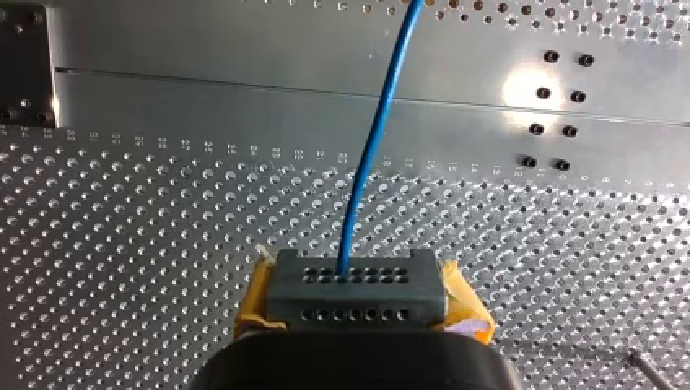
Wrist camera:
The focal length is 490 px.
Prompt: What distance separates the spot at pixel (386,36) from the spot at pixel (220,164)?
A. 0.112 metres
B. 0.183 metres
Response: B. 0.183 metres

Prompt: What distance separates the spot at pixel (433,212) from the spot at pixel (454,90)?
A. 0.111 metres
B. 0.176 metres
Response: A. 0.111 metres

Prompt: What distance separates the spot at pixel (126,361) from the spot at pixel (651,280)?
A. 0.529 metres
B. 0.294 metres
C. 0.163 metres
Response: A. 0.529 metres

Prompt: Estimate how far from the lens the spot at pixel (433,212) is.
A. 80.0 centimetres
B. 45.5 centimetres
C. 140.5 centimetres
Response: B. 45.5 centimetres

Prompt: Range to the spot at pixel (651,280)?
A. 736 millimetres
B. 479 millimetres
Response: B. 479 millimetres

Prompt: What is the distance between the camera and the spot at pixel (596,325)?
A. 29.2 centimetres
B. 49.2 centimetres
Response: B. 49.2 centimetres

